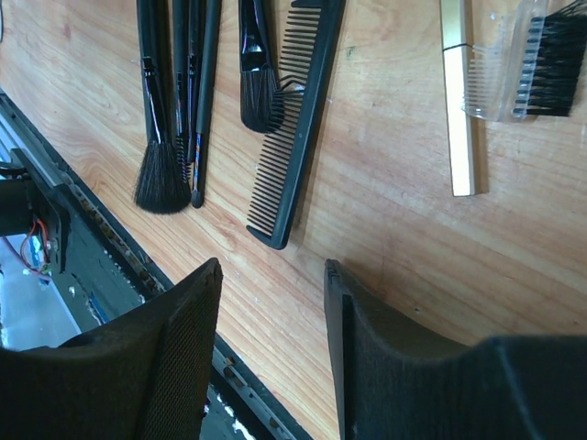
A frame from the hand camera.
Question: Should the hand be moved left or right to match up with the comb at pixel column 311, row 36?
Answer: Pretty sure it's right.

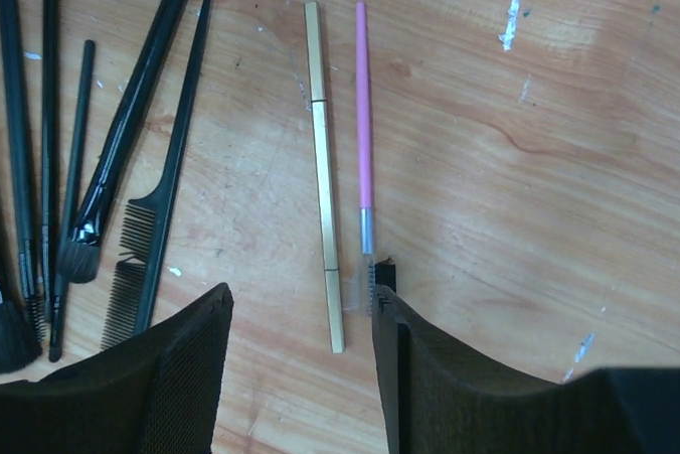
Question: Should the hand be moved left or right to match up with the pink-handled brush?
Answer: Pretty sure it's right.

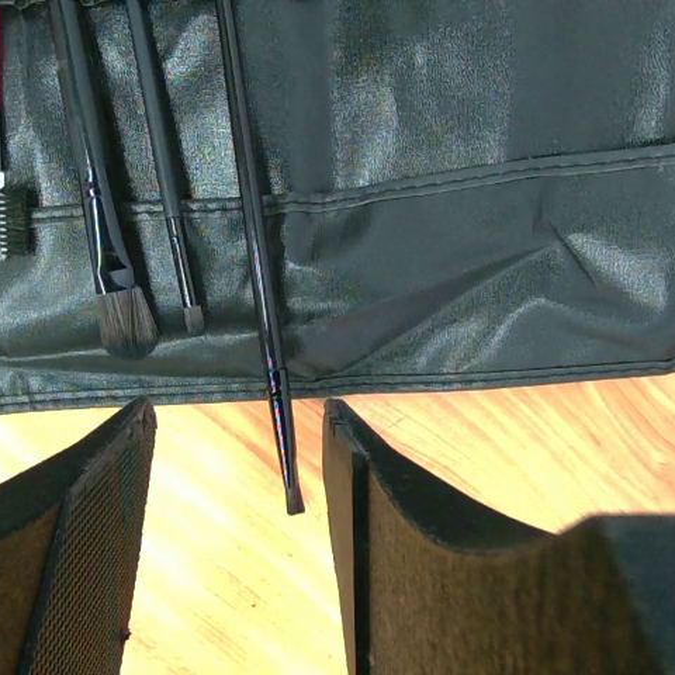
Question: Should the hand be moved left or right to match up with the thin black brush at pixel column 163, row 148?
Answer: Pretty sure it's left.

